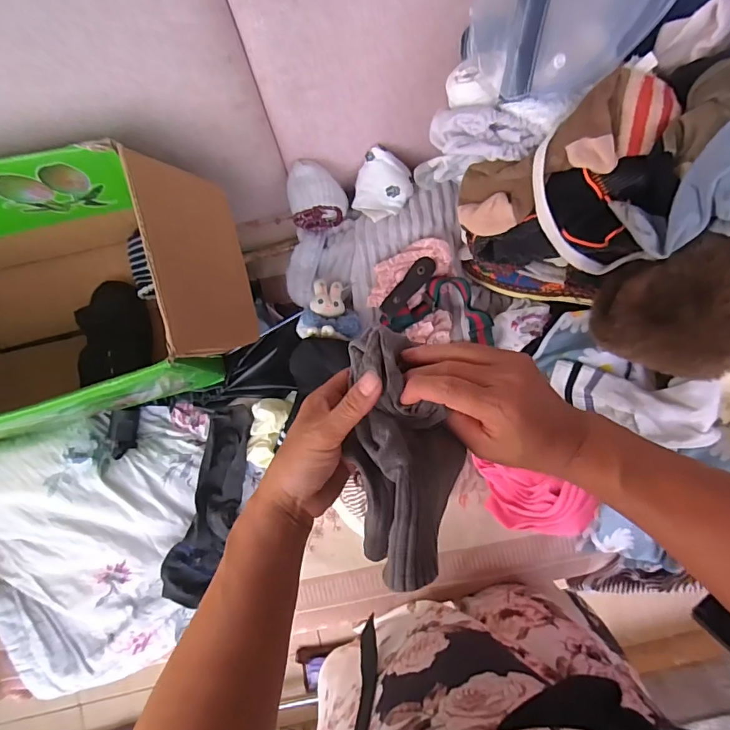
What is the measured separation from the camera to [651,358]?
44.8 centimetres

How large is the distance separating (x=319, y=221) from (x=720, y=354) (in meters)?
0.478

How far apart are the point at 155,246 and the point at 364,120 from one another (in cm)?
30.1

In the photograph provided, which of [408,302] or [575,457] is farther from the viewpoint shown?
[408,302]

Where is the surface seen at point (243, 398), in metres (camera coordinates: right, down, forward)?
(-0.182, 0.050, 0.690)

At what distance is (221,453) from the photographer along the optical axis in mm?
657

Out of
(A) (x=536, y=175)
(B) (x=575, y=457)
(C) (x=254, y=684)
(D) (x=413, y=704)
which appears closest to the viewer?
(C) (x=254, y=684)

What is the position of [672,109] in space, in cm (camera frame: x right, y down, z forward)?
(27.2, -22.6, 40.8)

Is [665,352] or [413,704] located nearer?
[413,704]

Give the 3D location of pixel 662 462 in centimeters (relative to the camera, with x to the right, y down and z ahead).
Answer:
(18.8, 6.2, 29.1)

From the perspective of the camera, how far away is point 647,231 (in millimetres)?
399

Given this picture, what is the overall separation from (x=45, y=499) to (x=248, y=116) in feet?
1.823

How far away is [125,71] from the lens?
463 mm

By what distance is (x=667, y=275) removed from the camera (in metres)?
0.418

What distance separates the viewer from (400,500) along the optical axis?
0.940ft

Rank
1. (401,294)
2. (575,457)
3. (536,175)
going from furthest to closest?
(401,294) > (536,175) > (575,457)

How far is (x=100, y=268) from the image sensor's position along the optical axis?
2.282 ft

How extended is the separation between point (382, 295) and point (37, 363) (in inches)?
19.58

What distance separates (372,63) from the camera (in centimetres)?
50.7

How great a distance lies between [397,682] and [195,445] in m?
0.405

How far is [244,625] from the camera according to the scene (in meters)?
0.274

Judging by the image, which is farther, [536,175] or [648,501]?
[536,175]

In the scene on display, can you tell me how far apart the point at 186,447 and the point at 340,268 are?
33.7cm
